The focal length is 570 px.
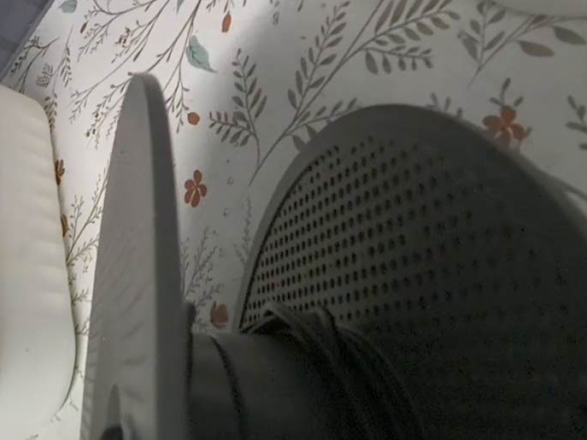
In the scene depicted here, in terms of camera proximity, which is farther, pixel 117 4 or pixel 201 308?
pixel 117 4

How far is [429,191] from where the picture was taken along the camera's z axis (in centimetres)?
14.4

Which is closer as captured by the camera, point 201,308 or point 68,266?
point 201,308

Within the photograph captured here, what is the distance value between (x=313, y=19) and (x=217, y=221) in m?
0.10

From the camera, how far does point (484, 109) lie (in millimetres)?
212

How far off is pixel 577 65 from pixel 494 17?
3.1 cm

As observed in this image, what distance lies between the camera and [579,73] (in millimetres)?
197

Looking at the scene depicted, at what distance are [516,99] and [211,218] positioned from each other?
13.8 cm

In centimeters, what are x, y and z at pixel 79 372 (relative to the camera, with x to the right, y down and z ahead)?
(-12.2, 8.2, 32.2)

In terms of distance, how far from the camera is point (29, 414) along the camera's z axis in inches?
12.00

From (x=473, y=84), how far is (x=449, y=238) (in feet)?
0.31

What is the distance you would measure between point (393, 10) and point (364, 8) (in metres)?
0.01

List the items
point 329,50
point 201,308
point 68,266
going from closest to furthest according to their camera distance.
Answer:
point 329,50
point 201,308
point 68,266

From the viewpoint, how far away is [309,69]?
0.26 meters

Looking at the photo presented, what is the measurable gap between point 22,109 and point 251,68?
186mm

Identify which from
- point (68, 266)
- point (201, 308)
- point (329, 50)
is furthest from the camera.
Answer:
point (68, 266)

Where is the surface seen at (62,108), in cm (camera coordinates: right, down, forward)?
(-16.5, -7.4, 38.6)

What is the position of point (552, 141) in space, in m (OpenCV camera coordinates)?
(0.075, -0.024, 0.199)

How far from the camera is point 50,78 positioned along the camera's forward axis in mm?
405

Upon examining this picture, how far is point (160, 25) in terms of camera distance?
0.33 metres

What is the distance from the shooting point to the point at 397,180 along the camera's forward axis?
15.6 centimetres

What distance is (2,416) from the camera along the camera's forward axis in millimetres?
288
